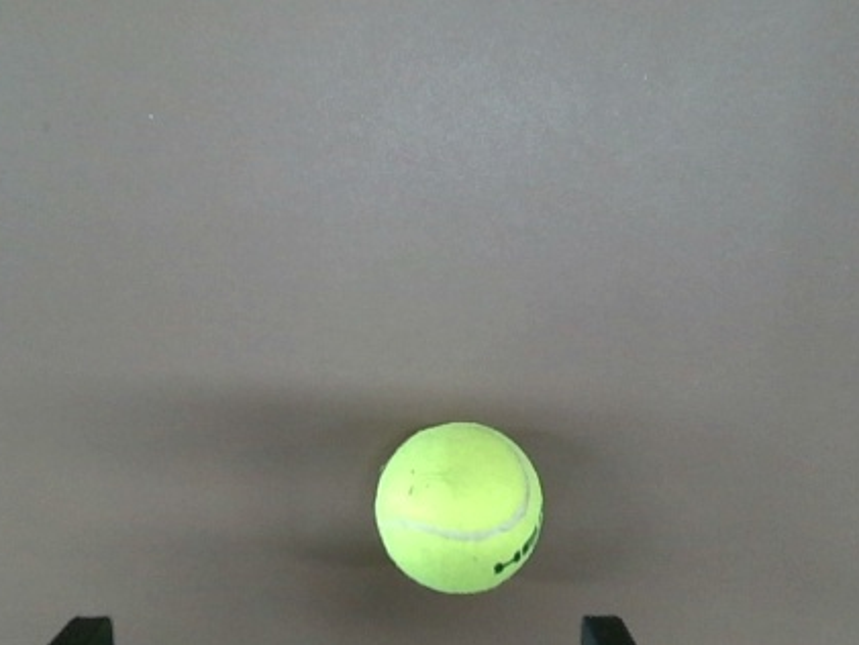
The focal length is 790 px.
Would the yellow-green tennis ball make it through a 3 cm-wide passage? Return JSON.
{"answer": false}
